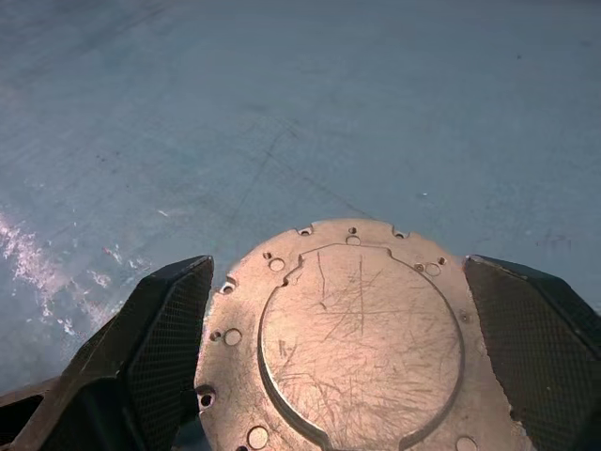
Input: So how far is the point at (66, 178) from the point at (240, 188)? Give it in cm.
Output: Roughly 13 centimetres in a straight line.
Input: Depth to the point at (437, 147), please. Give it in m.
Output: Depth: 0.23 metres.
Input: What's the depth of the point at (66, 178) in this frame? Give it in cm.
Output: That's 26 centimetres.
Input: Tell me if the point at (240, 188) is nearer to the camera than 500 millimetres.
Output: Yes
